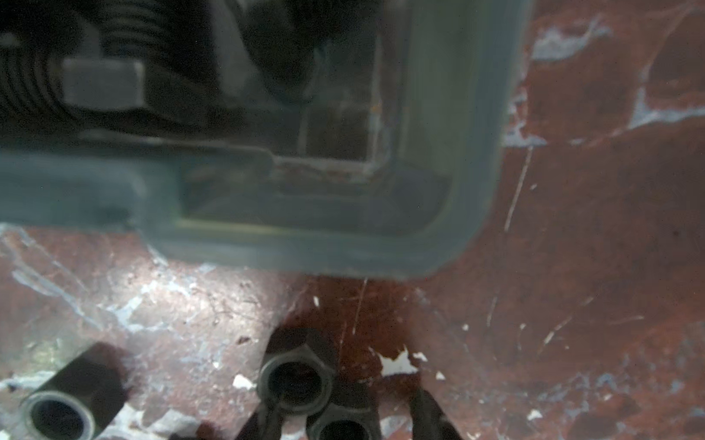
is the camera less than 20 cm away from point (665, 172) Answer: yes
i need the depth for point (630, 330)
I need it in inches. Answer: 3.6
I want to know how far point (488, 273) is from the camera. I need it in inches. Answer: 3.4
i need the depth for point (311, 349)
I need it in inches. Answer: 3.1
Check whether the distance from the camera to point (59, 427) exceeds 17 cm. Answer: no
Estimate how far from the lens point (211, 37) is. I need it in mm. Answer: 67
